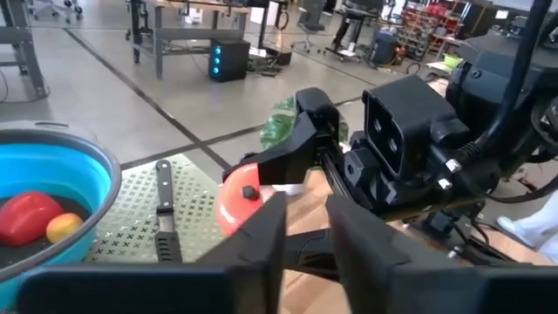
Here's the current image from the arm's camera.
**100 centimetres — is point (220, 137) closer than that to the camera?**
no

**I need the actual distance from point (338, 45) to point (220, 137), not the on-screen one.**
406 centimetres

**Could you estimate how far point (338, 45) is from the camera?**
562 centimetres

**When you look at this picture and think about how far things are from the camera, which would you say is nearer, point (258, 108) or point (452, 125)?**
point (452, 125)

